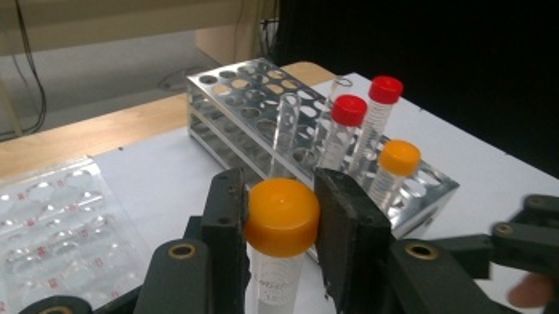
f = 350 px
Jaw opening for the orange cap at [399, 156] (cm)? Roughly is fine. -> Approx. 2 cm.
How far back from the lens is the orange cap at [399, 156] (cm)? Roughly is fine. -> Approx. 19 cm.
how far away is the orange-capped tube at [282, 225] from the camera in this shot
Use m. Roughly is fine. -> Approx. 0.09 m.
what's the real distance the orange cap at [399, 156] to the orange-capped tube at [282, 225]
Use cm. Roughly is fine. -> Approx. 13 cm.
